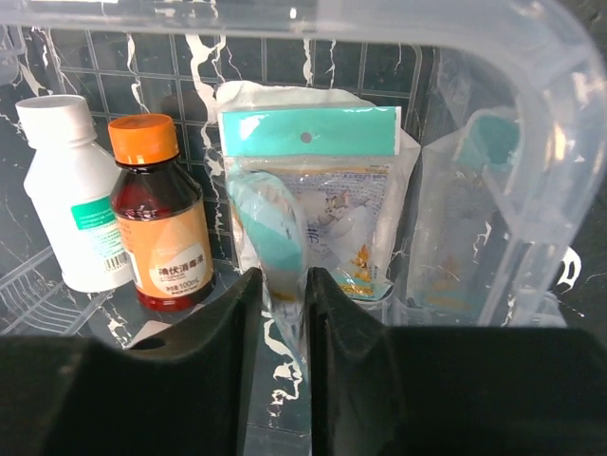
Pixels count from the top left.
<question>How big is the sideways gap from the hand to the brown bottle at column 156, row 218, and which way? Answer in meters. Just the number. Positive means right.</question>
<answer>-0.061</answer>
<question>Determine if the end effector, advanced 0.07 m along its pointing direction, would still be short of the brown bottle at column 156, row 218.</question>
<answer>No.</answer>
<question>Along the approach vector, what's the offset from the TCP to the pouch at column 308, row 133? Answer in meters. Just the number.</question>
<answer>0.050</answer>
<question>hmm, the white bottle at column 66, row 199... left of my hand or right?</question>
<answer>left</answer>
<question>How much more forward travel do the fingers need to be level with the white bottle at column 66, row 199? Answer in meters. Just the number.</question>
<answer>0.045</answer>
